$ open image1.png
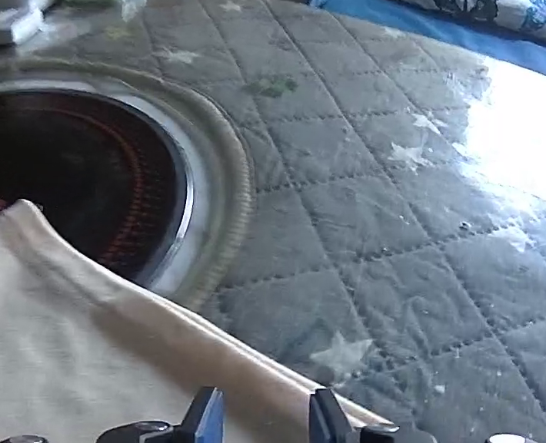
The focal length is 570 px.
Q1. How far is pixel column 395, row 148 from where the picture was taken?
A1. I'd estimate 315 millimeters.

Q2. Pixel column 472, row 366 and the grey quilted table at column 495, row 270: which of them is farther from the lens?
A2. The farther one is the grey quilted table at column 495, row 270.

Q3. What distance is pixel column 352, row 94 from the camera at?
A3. I'd estimate 361 millimeters.

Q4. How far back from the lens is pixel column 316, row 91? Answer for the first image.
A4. It's about 361 millimeters away.

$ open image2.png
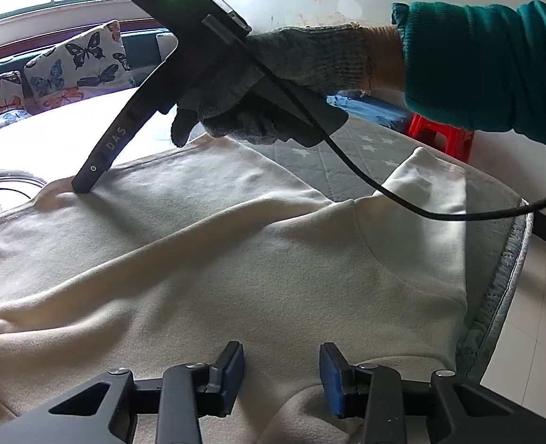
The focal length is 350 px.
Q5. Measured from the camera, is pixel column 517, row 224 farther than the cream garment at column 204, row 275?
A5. Yes

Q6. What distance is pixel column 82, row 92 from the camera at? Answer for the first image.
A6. Maybe 350 millimeters.

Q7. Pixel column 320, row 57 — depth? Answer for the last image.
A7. Roughly 228 millimeters.

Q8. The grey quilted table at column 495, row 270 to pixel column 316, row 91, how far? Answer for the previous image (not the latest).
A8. Looks like 172 millimeters.

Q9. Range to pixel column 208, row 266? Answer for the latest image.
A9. 215 millimeters from the camera.

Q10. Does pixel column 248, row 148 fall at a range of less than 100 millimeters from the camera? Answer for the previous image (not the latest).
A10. No

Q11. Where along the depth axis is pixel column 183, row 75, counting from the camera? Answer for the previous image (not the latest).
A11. Maybe 366 millimeters.

